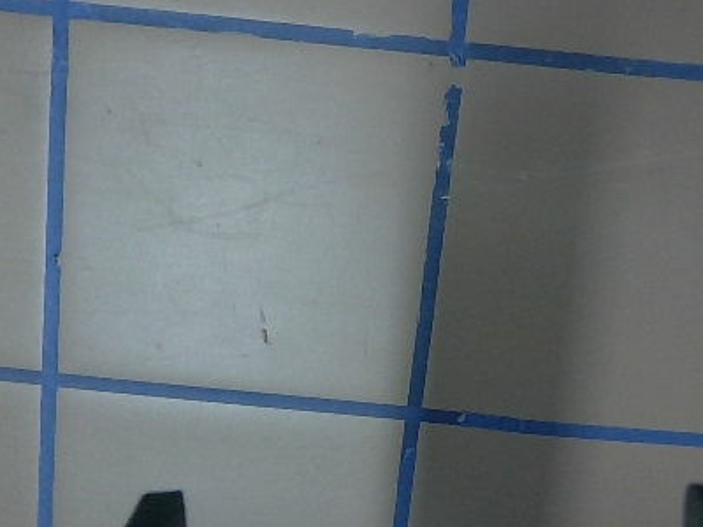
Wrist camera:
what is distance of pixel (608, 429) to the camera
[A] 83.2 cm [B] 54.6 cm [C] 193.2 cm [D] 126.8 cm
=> [B]
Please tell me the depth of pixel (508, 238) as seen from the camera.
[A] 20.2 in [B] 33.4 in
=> [A]
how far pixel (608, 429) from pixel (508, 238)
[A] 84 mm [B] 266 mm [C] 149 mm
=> [C]
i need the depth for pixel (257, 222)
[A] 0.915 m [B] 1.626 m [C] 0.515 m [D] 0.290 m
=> [C]
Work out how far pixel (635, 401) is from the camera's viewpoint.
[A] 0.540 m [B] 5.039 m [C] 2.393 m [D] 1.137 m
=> [A]
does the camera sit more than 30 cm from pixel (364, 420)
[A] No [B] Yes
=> [B]
